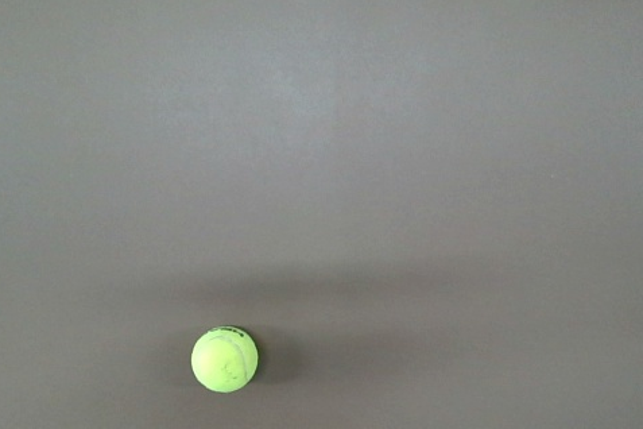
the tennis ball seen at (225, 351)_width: 64 millimeters
